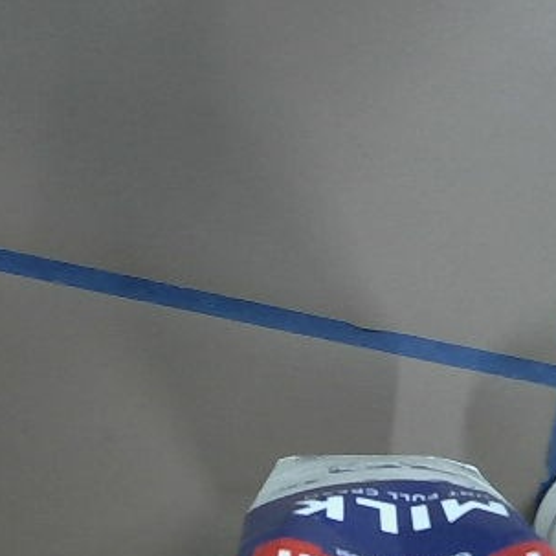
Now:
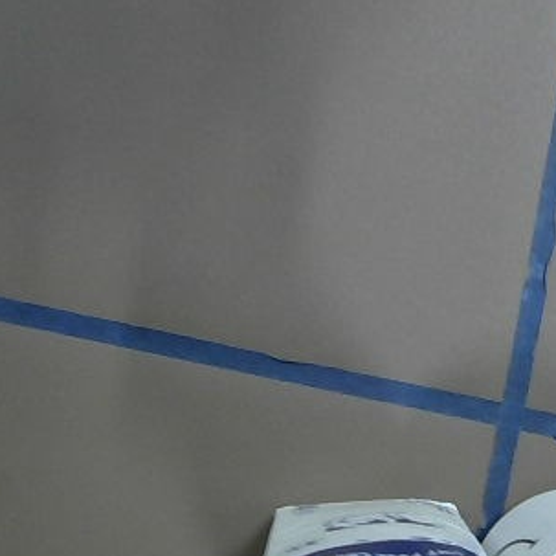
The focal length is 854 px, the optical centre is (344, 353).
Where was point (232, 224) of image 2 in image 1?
[320, 202]
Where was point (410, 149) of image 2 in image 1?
[485, 132]
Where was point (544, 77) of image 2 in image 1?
out of view
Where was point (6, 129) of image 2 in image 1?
[111, 111]
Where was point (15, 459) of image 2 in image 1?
[122, 417]
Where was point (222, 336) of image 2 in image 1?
[311, 305]
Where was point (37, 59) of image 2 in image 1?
[140, 45]
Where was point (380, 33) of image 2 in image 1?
[460, 23]
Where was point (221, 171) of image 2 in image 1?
[310, 152]
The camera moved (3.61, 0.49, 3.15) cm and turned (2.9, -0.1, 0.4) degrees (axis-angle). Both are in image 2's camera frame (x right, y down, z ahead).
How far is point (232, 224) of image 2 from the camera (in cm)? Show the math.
Match in image 1: (320, 202)
Lens distortion: small
Without the rotation = (320, 202) rotated by (-2.9, 0.1, -0.4) degrees = (321, 246)
Parallax in x = 321 - 232 = 89 px
Pixels from centre = 321 - 344 = -23 px
Depth = (focal length * move right - pixels from centre * move ahead) / parallax = (854 * 3.61 - (-23) * 3.15) / 89 = (3082.94 - (-72.45)) / 89 = 3155.39 / 89 = 35.5 cm
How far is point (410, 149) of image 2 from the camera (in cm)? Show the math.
Match in image 1: (485, 132)
Lens distortion: small
Without the rotation = (485, 132) rotated by (-2.9, 0.1, -0.4) degrees = (483, 177)
Parallax in x = 483 - 410 = 73 px
Pixels from centre = 483 - 344 = 139 px
Depth = (focal length * move right - pixels from centre * move ahead) / parallax = (854 * 3.61 - 139 * 3.15) / 73 = (3082.94 - 437.85) / 73 = 2645.09 / 73 = 36.2 cm
